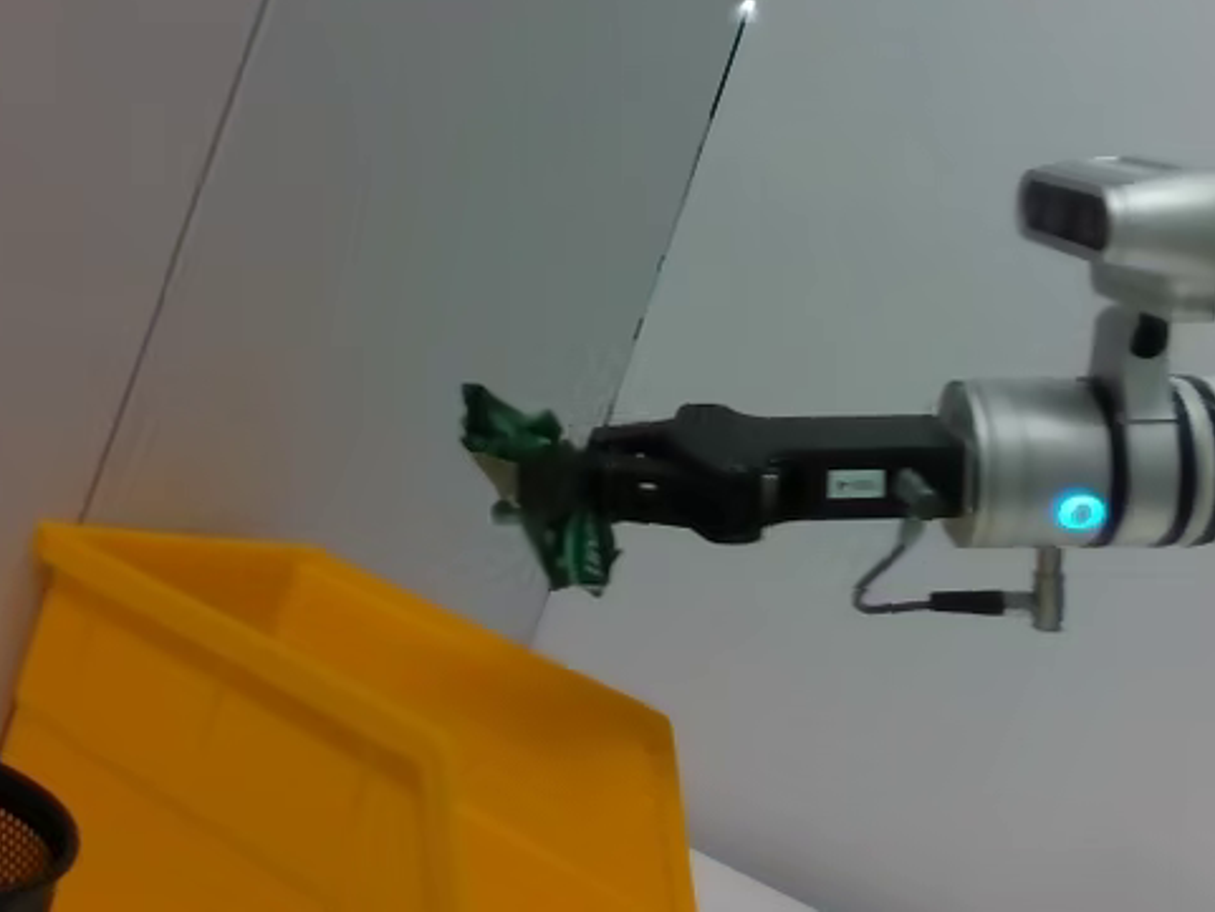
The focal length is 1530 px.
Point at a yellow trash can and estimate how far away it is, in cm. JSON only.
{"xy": [324, 713], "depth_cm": 45.4}
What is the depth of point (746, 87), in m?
0.907
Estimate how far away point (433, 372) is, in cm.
71.4
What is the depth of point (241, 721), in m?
0.469
